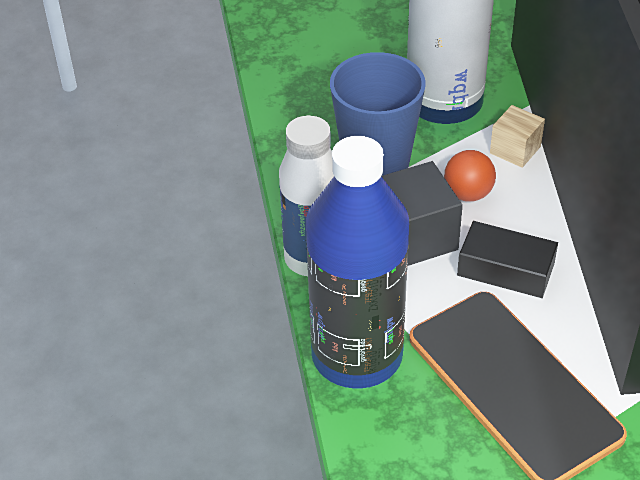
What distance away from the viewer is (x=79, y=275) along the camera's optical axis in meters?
2.10

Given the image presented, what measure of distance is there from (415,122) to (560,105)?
11.1cm

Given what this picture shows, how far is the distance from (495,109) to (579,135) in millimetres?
158

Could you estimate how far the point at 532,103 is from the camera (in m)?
1.01

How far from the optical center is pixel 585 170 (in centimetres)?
86.7

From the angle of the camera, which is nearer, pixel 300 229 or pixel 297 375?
pixel 300 229

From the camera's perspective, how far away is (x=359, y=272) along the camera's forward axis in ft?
2.44

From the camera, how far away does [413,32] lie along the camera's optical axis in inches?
38.10

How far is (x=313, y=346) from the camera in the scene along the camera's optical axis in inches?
32.74

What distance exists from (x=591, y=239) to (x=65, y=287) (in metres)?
1.37

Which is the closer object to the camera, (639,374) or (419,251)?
(639,374)

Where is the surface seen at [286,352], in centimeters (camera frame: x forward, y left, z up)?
(197.3, 5.4, -18.2)

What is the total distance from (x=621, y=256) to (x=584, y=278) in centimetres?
9.9

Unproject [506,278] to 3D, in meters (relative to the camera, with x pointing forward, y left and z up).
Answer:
(0.880, -0.134, -0.028)

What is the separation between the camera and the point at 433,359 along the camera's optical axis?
2.744ft

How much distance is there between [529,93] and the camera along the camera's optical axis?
102.3 cm

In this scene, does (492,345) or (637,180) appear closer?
(637,180)
